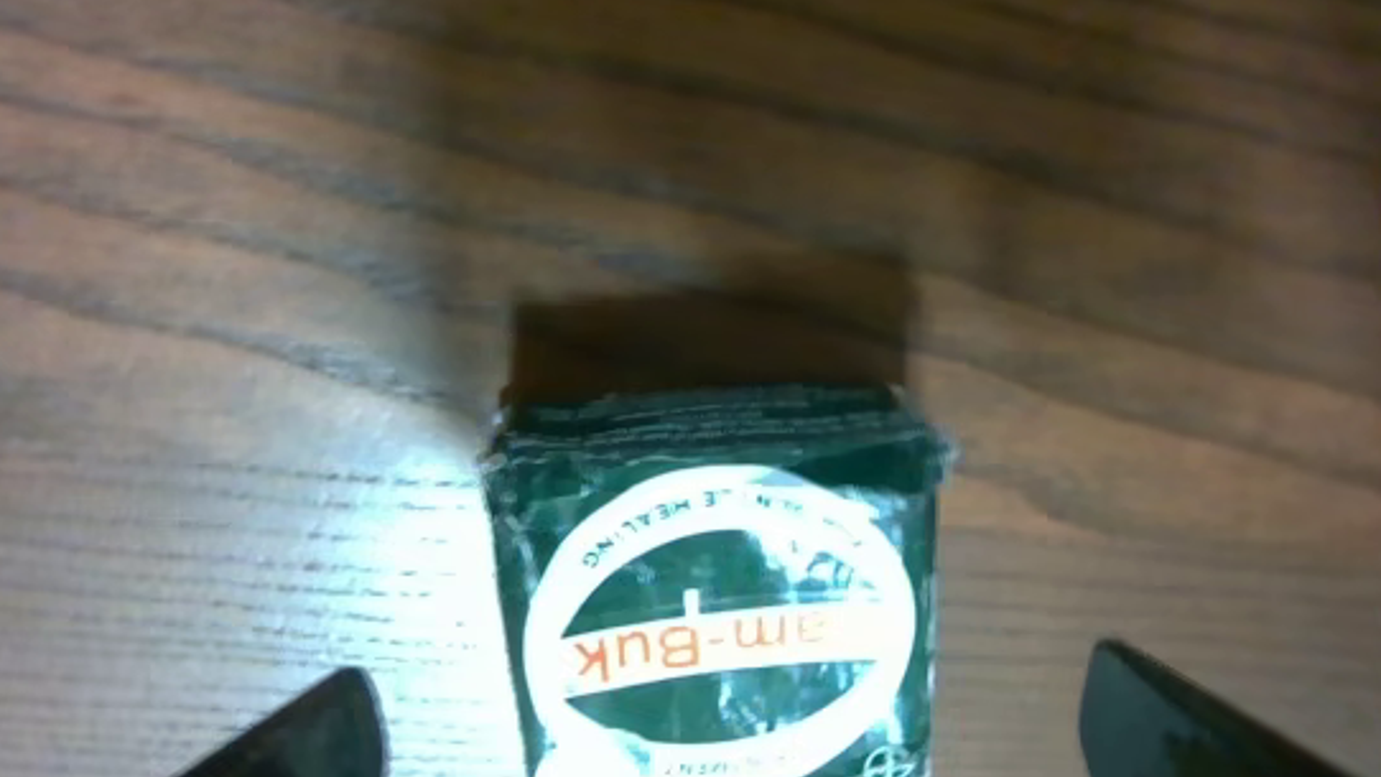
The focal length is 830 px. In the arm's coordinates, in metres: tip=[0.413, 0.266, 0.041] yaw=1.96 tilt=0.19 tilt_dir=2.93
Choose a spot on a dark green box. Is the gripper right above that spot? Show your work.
Dark green box: at (712, 513)
Going straight down, the gripper lands at: (699, 659)
Gap right in the picture ≈ 0.002 m
Gap up in the picture ≈ 0.020 m
Picture right, in the arm's axes = (cos(yaw), sin(yaw)) = (cos(1.96), sin(1.96)) = (-0.379, 0.925)
Picture up, in the arm's axes = (-sin(yaw), cos(yaw)) = (-0.925, -0.379)
Move = gap right · picture right + gap up · picture up = 0.002 · (-0.379, 0.925) + 0.020 · (-0.925, -0.379) = (-0.019, -0.006) m
Target = tip + move = (0.413, 0.266) + (-0.019, -0.006) = (0.394, 0.260) m
Distance to move = √((-0.019)² + (-0.006)²) = 0.01992 m
Lined up (within 0.02 m)? 0.01992 < 0.02, so yes
